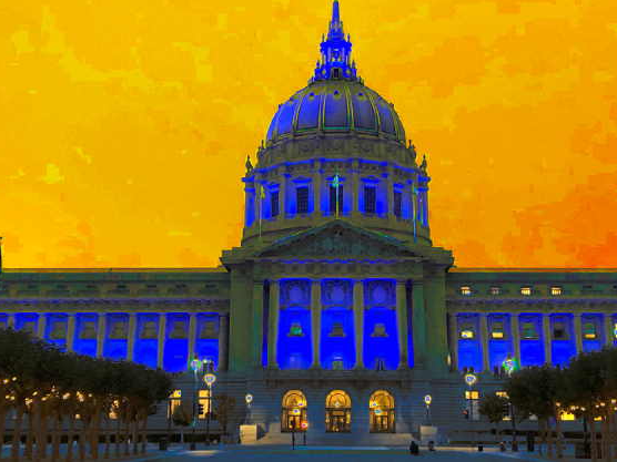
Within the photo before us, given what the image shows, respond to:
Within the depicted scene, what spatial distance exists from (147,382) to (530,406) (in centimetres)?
3196

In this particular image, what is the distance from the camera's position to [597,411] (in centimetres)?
6977

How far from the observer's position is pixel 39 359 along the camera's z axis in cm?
5313

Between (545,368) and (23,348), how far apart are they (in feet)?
145

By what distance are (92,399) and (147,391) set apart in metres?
7.15

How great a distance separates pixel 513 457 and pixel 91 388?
32.5 metres

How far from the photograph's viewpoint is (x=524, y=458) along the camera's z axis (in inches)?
2680

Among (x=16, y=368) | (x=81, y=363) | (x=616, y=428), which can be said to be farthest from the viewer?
(x=616, y=428)

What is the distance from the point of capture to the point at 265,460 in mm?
61790

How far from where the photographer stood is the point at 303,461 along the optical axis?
195 ft

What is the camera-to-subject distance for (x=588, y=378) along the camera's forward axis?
2378 inches

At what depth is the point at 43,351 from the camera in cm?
5470

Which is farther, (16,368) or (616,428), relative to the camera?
(616,428)

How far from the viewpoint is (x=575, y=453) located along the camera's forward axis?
70.8 metres

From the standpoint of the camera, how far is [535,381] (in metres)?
74.0

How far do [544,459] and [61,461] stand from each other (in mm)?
34126

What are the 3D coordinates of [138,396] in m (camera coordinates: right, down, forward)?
(-13.29, 12.92, 71.69)

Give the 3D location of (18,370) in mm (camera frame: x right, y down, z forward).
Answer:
(-15856, 7644, 50424)

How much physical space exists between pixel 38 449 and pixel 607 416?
3675cm

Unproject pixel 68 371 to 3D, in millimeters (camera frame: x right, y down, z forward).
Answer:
(-14593, 8566, 55943)

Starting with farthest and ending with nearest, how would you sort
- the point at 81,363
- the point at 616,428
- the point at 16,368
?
the point at 616,428 → the point at 81,363 → the point at 16,368

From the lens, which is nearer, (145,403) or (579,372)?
(579,372)

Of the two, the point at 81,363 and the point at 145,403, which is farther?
the point at 145,403
